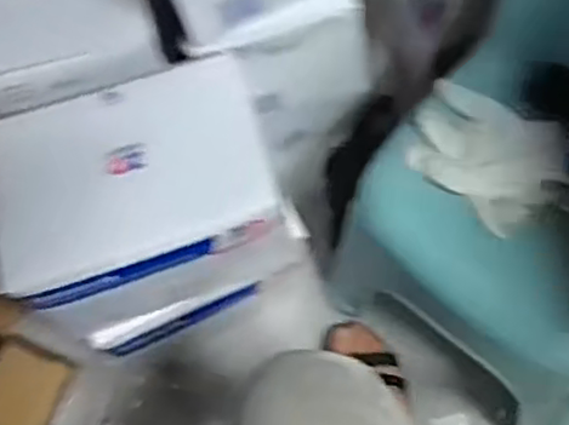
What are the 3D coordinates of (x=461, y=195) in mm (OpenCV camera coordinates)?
(177, -16, 751)

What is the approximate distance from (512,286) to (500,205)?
80mm

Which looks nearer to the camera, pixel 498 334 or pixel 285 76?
pixel 498 334

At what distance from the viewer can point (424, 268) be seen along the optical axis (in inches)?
30.32

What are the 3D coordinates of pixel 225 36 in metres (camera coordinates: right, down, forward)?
(-0.062, -0.183, 0.797)

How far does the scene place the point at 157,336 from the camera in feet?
3.064

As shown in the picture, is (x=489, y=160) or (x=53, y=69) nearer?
(x=489, y=160)

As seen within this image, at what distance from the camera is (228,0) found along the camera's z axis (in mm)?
756

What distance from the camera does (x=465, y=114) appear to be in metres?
0.784

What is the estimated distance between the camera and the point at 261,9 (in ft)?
2.583

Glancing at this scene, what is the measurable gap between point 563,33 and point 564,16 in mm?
17

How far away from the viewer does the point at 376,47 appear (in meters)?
1.119

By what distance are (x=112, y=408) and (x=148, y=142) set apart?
1.254 ft

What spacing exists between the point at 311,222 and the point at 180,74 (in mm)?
322

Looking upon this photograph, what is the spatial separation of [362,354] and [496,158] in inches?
13.15

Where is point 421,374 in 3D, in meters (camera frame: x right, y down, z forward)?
(0.172, 0.202, 0.968)

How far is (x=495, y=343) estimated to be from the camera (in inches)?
29.93

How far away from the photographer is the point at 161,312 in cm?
90.3

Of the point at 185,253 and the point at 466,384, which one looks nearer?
the point at 185,253

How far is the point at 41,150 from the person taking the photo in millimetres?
772

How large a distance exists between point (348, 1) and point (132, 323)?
0.431 metres
